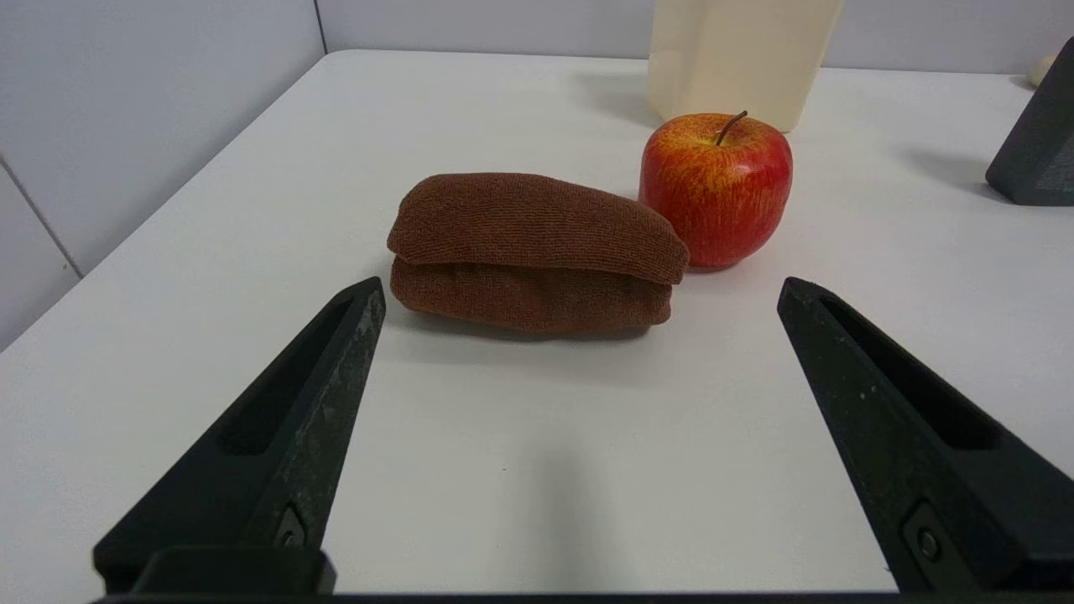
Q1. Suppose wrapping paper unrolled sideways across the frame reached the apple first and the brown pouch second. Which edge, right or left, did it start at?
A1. right

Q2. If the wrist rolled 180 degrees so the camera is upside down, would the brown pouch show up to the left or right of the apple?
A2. right

